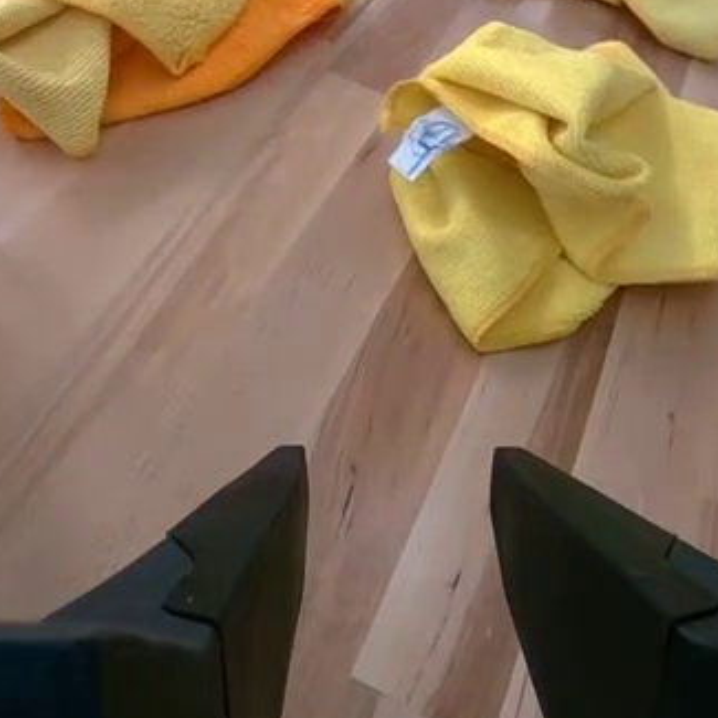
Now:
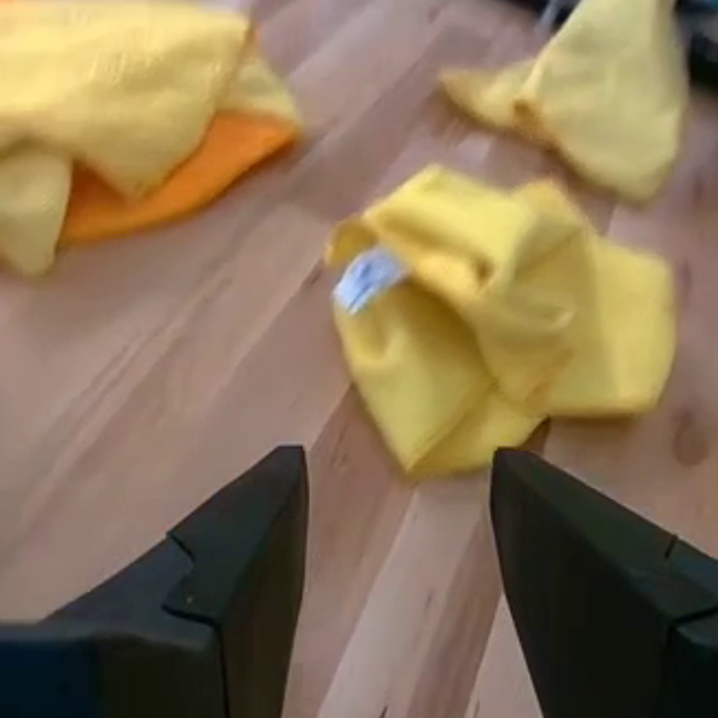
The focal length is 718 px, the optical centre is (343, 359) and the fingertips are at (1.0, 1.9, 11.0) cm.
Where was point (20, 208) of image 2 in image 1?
[60, 83]
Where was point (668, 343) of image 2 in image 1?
out of view
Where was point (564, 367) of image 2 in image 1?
[638, 232]
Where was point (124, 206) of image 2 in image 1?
[167, 79]
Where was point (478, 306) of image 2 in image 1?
[546, 165]
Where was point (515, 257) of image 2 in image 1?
[588, 110]
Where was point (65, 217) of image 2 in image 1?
[107, 92]
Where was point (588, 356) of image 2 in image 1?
[664, 221]
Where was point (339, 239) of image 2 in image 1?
[394, 103]
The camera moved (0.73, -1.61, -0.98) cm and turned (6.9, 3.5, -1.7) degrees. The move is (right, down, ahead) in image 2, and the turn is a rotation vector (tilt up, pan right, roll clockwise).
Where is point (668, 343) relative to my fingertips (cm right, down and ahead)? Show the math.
In image 1: out of view, so can't triangulate
Estimated depth ≈ 33.3 cm
Right of the camera = (x - centre x) × depth / focal length = (668 - 343) × 33.3 / 718 = 15.1 cm
Down from the camera = (y - centre y) × depth / focal length = (343 - 359) × 33.3 / 718 = -0.7 cm
From the fingertips = (right, down, depth) - fingertips = (15.1, -0.7, 33.3) - (1.0, 1.9, 11.0) = (14.1, -2.6, 22.3) cm
Would the fingertips close on that exact spot? no
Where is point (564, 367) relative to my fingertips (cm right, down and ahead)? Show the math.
In image 1: (638, 232)
Lens distortion: small
Without the rotation = (638, 232) rotated by (-6.9, -3.5, 1.7) degrees = (587, 329)
Disparity in y = 329 - 367 = -38 px
Pixels from centre = 329 - 359 = -30 px
Depth = (focal length × move down - pixels from centre × move ahead) / disparity = (718 × (-1.61) - (-30) × (-0.98)) / (-38) = (-1155.98 - 29.4) / (-38) = -1185.38 / (-38) = 31.2 cm
Right of the camera = (x - centre x) × depth / focal length = (564 - 343) × 31.2 / 718 = 9.6 cm
Down from the camera = (y - centre y) × depth / focal length = (367 - 359) × 31.2 / 718 = 0.3 cm
From the fingertips = (right, down, depth) - fingertips = (9.6, 0.3, 31.2) - (1.0, 1.9, 11.0) = (8.6, -1.6, 20.2) cm
Would the fingertips close on that exact spot? no
